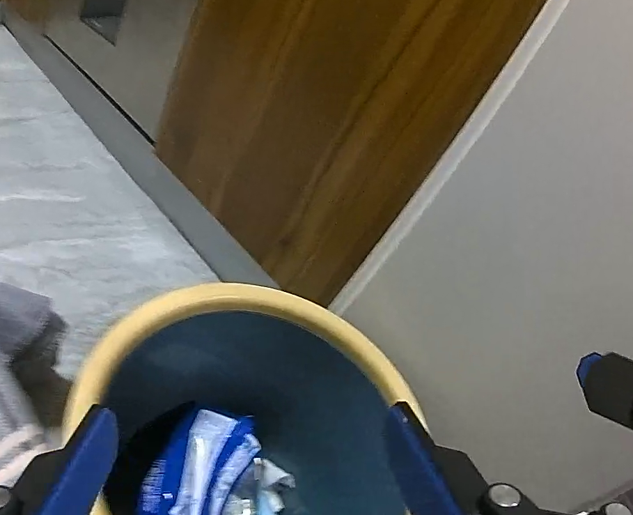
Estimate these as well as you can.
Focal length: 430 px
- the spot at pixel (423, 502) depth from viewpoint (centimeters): 8
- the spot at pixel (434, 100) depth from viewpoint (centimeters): 39
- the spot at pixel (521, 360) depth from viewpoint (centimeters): 30
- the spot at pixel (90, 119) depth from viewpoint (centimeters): 80
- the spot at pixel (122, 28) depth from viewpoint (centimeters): 64
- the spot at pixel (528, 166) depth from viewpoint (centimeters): 26
